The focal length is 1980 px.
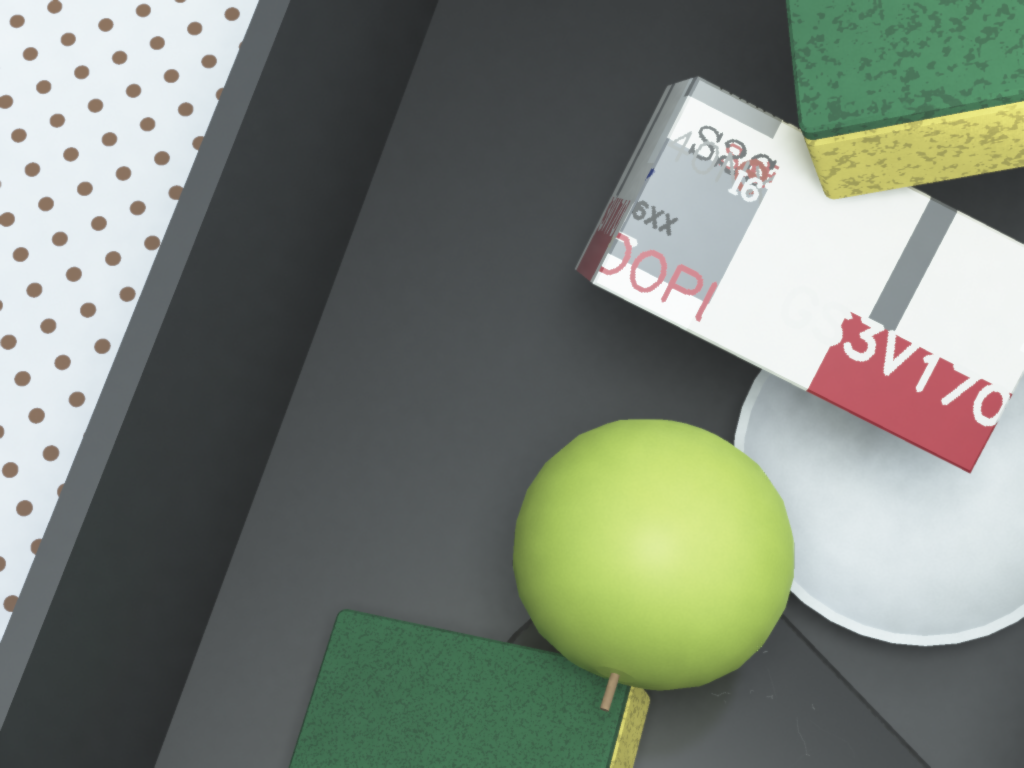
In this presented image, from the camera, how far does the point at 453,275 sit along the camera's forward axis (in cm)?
66.1

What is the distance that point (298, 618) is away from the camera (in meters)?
0.625

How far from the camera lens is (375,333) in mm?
655

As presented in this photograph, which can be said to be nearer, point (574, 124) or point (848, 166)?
point (848, 166)

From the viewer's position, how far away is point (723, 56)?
0.686 m

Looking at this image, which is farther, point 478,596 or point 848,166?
point 478,596

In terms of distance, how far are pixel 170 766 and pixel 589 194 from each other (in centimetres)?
23.3

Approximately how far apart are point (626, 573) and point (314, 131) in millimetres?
162

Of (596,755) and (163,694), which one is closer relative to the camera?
(596,755)

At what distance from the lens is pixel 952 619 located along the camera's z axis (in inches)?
23.91

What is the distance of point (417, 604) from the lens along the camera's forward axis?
2.054ft

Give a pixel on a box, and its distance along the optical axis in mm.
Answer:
(815, 273), 546 mm

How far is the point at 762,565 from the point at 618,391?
5.44 inches

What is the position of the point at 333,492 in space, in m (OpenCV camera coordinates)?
(-0.058, 0.035, 0.638)

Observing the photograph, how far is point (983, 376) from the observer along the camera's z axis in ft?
1.807

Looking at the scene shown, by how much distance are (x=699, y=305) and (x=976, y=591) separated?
0.476 ft

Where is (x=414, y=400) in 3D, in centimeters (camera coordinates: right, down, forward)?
(-3.2, 0.5, 64.7)

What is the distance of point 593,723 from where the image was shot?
56.0 cm
